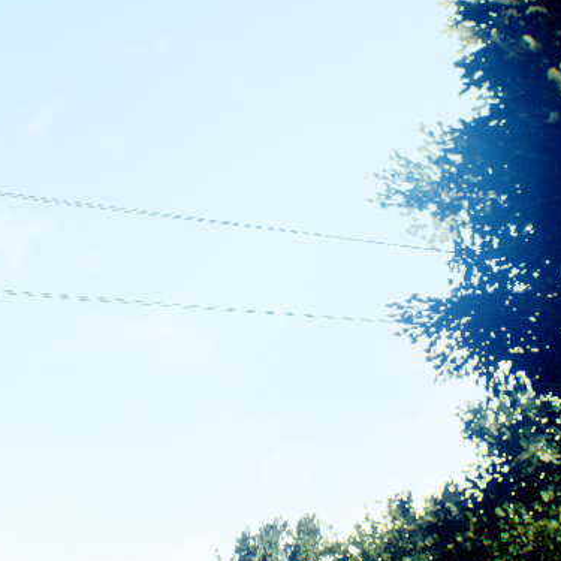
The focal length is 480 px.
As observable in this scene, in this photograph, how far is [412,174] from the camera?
1012 cm

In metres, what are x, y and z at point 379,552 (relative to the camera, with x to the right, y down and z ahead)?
(16.00, 44.14, 81.63)

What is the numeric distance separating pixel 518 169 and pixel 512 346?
232 inches

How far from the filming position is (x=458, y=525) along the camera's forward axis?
82.8m

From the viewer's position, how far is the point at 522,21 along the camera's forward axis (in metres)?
5.26

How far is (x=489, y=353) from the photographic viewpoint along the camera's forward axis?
27.7 feet

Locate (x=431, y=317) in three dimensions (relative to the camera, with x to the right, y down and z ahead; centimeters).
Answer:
(293, 68, 947)

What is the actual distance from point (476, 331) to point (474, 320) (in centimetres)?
101

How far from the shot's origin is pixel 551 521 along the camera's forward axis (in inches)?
2349

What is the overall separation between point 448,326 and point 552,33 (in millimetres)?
5590

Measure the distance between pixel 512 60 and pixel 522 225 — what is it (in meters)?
1.64

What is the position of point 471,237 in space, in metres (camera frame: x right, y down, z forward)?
(3.72, -0.90, 9.42)

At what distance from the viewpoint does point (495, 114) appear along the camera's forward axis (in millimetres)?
4842

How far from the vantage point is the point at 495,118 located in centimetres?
494

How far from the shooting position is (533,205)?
384 centimetres

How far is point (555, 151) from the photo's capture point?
3427 mm

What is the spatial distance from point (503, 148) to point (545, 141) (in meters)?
0.36

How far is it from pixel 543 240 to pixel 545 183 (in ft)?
1.73
